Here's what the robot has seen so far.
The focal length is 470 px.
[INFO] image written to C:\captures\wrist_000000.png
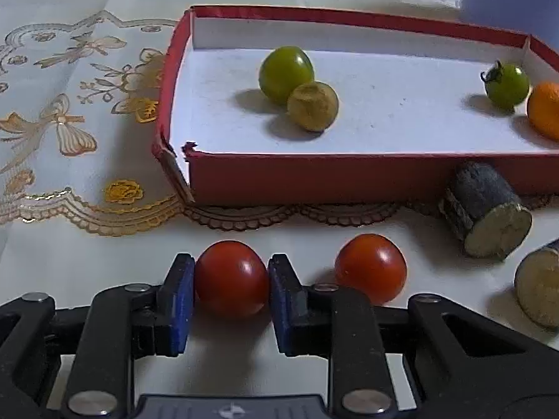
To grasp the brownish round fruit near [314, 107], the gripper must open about 2.8 cm.
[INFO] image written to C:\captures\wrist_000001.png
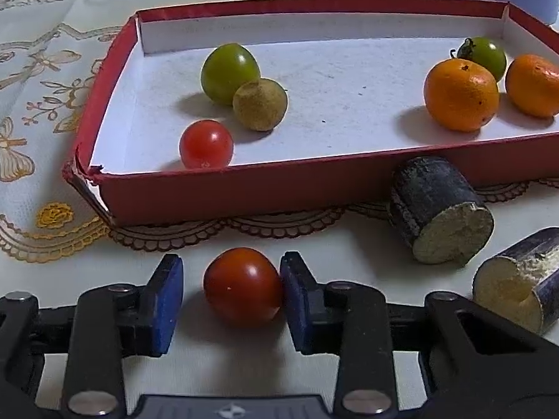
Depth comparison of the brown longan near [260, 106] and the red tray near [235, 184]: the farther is the brown longan.
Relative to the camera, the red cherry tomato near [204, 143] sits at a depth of 20.6 cm.
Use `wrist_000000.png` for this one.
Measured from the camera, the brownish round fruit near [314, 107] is 25.0 cm away.
